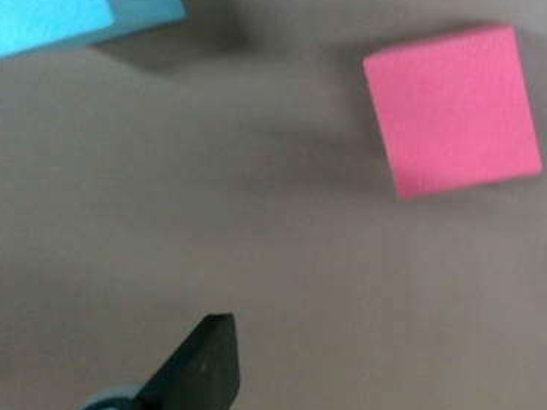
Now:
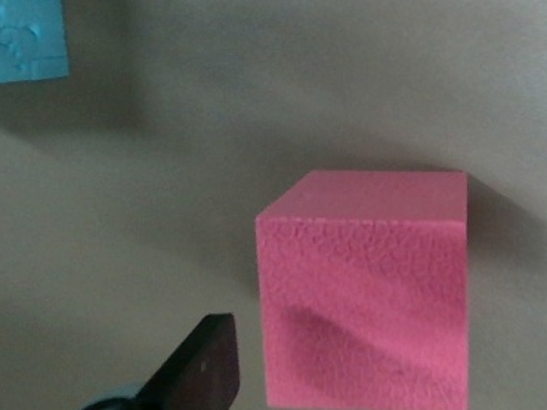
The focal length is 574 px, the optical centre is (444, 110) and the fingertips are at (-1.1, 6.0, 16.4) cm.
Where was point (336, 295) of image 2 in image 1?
[431, 107]
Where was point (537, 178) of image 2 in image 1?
out of view
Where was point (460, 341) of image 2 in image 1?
[526, 116]
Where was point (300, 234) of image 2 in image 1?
[398, 70]
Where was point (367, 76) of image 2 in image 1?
out of view
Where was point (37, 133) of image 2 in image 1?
[173, 69]
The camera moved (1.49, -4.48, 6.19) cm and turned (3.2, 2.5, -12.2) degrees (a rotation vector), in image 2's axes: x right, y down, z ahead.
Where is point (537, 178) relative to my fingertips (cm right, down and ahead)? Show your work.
Same point in image 1: out of view, so can't triangulate
Estimated depth ≈ 21.3 cm
Right of the camera = (x - centre x) × depth / focal length = (537 - 444) × 21.3 / 574 = 3.5 cm
Down from the camera = (y - centre y) × depth / focal length = (178 - 110) × 21.3 / 574 = 2.5 cm
From the fingertips = (right, down, depth) - fingertips = (3.5, 2.5, 21.3) - (-1.1, 6.0, 16.4) = (4.6, -3.5, 4.9) cm
Between the fingers? no
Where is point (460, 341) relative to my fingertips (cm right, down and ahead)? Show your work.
Same point in image 1: (526, 116)
Lens distortion: small
With the camera's turn undone = (526, 116) rotated by (-3.2, -2.5, 12.2) degrees = (494, 162)
Shift in y = 162 - 341 = -179 px
Pixels from centre = 162 - 110 = 52 px
Depth = (focal length × move down - pixels from centre × move ahead) / shift = (574 × (-4.48) - 52 × 6.19) / (-179) = (-2571.52 - 321.88) / (-179) = -2893.4 / (-179) = 16.2 cm
Right of the camera = (x - centre x) × depth / focal length = (460 - 444) × 16.2 / 574 = 0.5 cm
Down from the camera = (y - centre y) × depth / focal length = (341 - 110) × 16.2 / 574 = 6.5 cm
From the fingertips = (right, down, depth) - fingertips = (0.5, 6.5, 16.2) - (-1.1, 6.0, 16.4) = (1.6, 0.5, -0.2) cm
Between the fingers? yes
